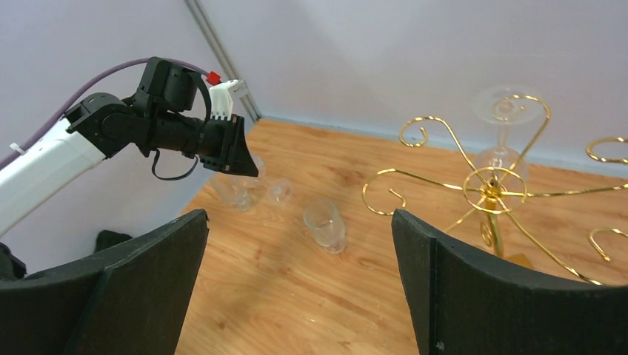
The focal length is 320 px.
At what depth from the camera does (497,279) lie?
0.069m

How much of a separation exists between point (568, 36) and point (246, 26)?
0.700 m

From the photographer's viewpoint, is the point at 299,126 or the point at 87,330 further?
the point at 299,126

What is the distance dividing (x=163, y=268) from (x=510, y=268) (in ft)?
0.338

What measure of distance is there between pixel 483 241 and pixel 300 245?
37.4 cm

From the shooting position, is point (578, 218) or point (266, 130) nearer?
point (578, 218)

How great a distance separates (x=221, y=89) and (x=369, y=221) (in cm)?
41.6

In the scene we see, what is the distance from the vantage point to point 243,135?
548mm

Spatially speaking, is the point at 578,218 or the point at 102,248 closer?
the point at 578,218

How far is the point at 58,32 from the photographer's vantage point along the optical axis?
2.134 ft

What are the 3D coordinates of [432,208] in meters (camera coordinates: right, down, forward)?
(0.261, 0.071, 0.681)

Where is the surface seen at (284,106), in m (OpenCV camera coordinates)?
(-0.085, -0.222, 1.030)

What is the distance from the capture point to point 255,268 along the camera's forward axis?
0.722 meters

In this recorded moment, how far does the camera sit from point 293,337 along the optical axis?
597mm

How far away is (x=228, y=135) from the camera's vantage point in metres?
0.517

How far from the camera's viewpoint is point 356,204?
2.461 ft

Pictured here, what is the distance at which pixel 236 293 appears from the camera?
0.693 meters

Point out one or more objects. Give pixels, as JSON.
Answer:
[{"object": "hanging glass", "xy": [502, 110]}, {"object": "wine glass rack", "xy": [492, 185]}]
